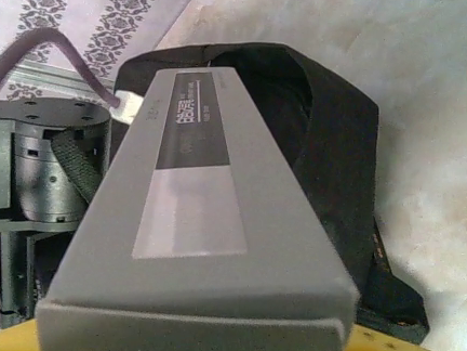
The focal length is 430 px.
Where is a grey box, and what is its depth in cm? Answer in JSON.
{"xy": [203, 295], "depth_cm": 5.0}
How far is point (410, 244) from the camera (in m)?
0.27
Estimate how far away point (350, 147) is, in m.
0.26
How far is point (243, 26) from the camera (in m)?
0.51
